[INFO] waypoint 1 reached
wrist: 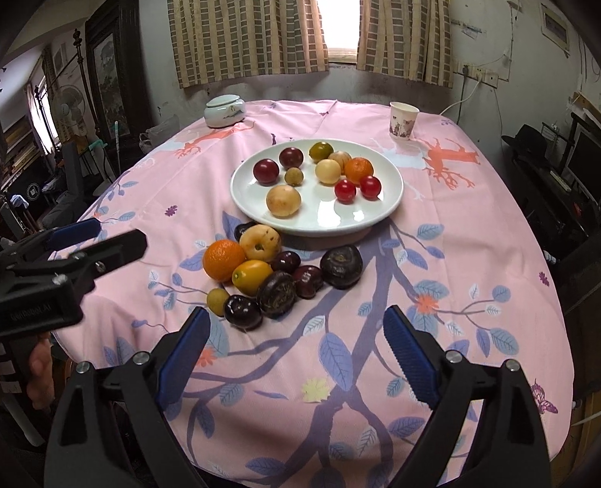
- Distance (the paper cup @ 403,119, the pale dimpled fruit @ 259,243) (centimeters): 44.2
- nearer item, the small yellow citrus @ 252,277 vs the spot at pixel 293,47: small yellow citrus @ 252,277
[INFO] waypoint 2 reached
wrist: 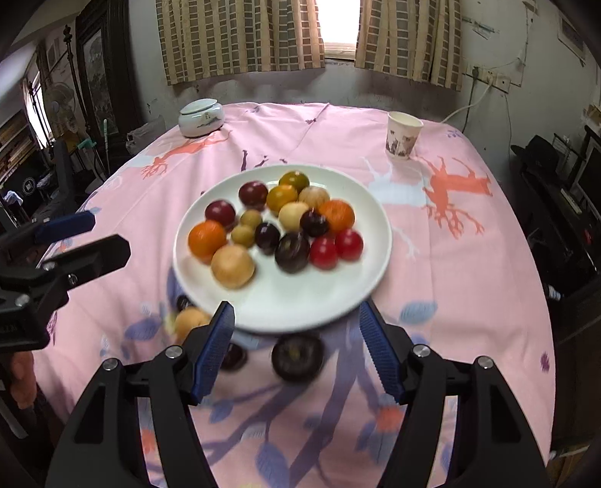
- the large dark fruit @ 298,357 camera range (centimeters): 17.8
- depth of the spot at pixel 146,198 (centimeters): 37.3
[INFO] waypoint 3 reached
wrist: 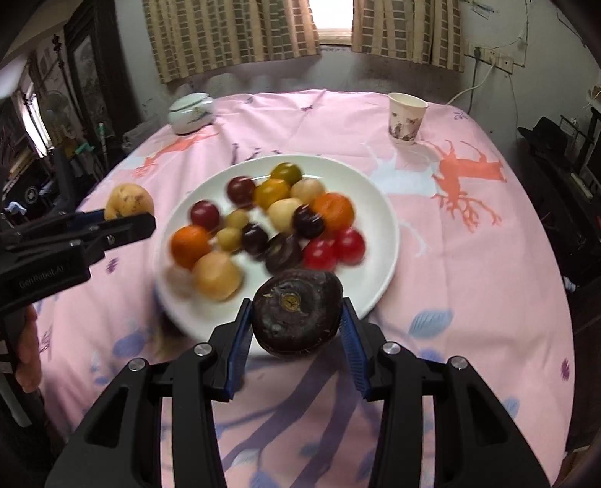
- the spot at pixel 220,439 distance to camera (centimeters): 13.3
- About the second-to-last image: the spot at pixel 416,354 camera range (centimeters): 7.1
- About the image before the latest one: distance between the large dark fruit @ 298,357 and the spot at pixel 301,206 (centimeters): 16.7
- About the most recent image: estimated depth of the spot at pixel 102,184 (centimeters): 41.3
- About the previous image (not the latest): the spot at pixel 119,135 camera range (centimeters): 115.7
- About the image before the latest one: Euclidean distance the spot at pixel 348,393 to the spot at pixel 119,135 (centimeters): 187.5
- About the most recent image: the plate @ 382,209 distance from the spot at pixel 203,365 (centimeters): 21.8
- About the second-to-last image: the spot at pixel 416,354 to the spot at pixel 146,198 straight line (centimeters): 46.8
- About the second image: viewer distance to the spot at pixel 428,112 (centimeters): 88.2
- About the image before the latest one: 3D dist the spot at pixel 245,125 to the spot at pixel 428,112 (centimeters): 88.9
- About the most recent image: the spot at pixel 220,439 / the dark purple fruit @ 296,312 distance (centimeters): 14.7
